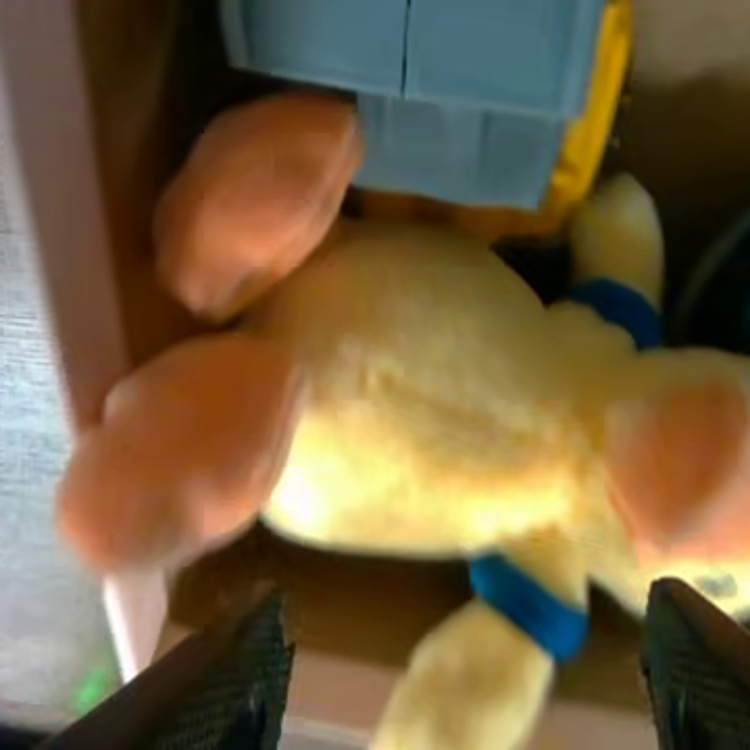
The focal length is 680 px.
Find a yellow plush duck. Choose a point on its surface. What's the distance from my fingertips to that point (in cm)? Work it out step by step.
Where the fingertips would meet: pixel (466, 616), depth ≈ 9.5 cm
Yellow plush duck: pixel (421, 417), depth ≈ 10.6 cm
Ahead = object depth - fingertip depth = 10.6 - 9.5 = 1.1 cm
Right of the fingertips ≈ -0.7 cm
Down from the fingertips ≈ -2.7 cm
Total distance = √(ahead² + right² + down²) = √(1.1² + (-0.7)² + (-2.7)²) = 3.0 cm
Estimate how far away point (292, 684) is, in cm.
11.8
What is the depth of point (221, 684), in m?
0.071
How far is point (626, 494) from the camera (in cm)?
10.3
